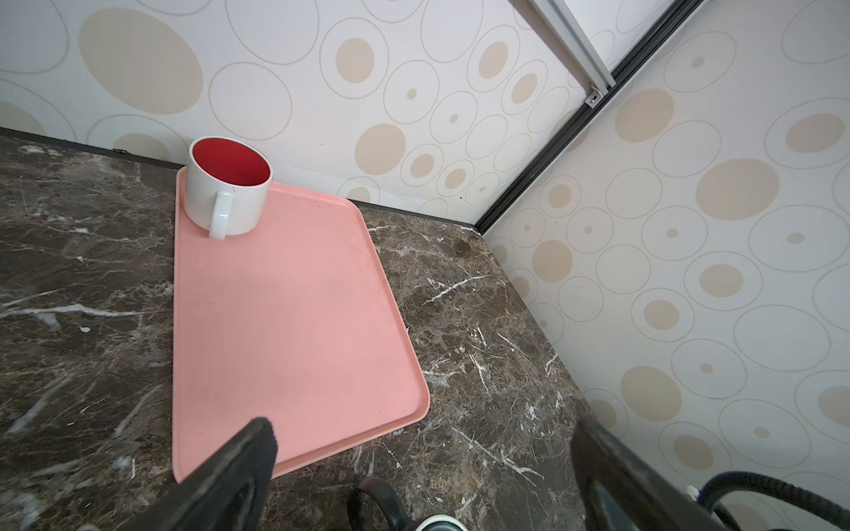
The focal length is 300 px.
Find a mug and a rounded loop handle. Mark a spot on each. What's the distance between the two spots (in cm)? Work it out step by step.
Mug: at (228, 170), depth ≈ 38.1 cm
Rounded loop handle: at (222, 207), depth ≈ 32.8 cm
Gap in the image plane ≈ 6.1 cm
Depth gap = 38.1 − 32.8 = 5.3 cm
Total distance = √(gap in the image plane² + depth gap²) = √(6.1² + 5.3²) = 8.1 cm
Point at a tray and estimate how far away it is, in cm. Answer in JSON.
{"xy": [293, 349], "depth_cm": 34.0}
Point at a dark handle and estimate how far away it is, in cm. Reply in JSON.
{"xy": [373, 487], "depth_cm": 23.8}
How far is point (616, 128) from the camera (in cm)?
67.9
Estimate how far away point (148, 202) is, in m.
0.35
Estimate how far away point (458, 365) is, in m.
0.48
